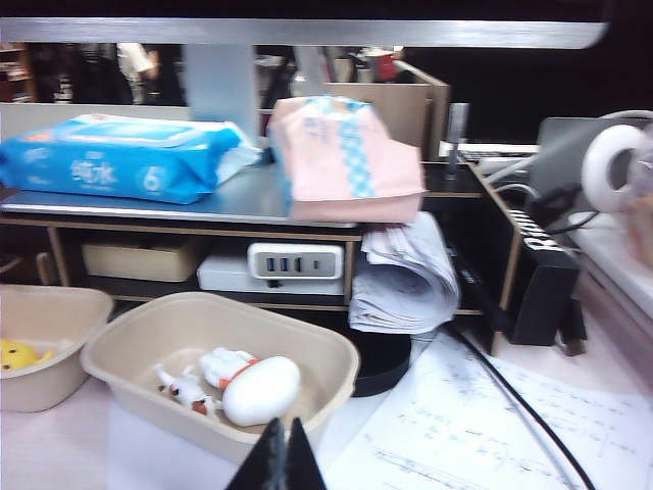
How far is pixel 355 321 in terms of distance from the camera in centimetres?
35.9

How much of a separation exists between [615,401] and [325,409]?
0.236m

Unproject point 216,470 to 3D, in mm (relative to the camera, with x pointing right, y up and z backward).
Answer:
(-72, -142, -292)

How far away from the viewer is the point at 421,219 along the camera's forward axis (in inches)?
16.56

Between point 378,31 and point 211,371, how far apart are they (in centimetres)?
29.0

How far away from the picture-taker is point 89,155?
38.0 cm

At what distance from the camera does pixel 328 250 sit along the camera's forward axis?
14.83 inches

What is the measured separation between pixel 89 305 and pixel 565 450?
37.4 centimetres

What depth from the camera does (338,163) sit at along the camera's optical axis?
1.163 ft

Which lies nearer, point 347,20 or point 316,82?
point 347,20

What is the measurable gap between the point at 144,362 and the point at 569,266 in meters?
0.353

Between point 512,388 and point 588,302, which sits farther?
point 588,302

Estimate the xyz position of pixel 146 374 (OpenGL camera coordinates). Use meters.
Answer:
(-0.146, -0.102, -0.365)

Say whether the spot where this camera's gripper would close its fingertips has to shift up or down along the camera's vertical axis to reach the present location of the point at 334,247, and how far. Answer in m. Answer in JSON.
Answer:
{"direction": "up", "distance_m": 0.034}

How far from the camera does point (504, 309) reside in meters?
0.379

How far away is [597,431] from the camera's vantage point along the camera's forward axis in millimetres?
328

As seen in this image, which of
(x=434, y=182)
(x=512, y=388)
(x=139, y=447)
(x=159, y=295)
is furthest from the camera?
(x=434, y=182)

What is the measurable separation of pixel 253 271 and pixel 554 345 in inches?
10.96

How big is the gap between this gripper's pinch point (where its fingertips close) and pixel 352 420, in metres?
0.255

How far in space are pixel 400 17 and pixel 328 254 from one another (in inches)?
7.54

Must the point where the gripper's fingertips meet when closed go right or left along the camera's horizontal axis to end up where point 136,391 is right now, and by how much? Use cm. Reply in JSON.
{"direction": "left", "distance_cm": 11.2}

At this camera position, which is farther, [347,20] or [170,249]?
[170,249]

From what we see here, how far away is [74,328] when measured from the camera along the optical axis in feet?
1.302

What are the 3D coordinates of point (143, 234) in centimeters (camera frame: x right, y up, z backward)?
(-17.0, 0.8, -41.9)

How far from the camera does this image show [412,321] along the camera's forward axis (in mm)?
353

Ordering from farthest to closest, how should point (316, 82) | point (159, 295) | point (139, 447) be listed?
point (316, 82)
point (159, 295)
point (139, 447)

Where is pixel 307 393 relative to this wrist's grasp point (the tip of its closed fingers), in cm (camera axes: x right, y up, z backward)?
(-1.0, -7.6, -25.3)
